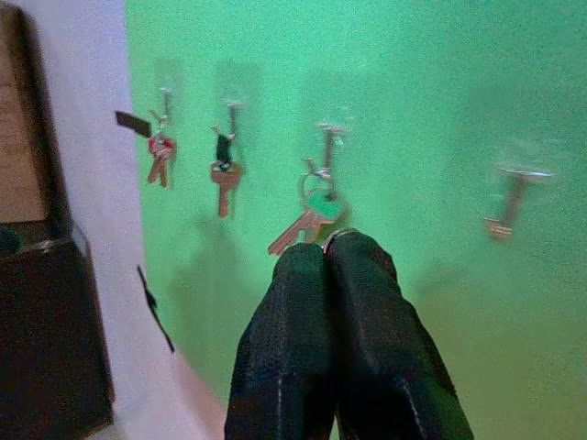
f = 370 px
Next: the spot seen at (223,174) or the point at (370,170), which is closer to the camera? the point at (370,170)
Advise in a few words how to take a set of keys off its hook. Lift the ring up and off
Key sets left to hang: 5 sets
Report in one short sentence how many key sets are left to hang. There are 5 sets left to hang.
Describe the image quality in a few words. Grainy and slightly blurry
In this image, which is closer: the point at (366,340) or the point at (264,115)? the point at (366,340)
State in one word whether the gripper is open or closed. Closed
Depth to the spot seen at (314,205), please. 17.9 cm
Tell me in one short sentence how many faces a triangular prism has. A triangular prism has five faces.
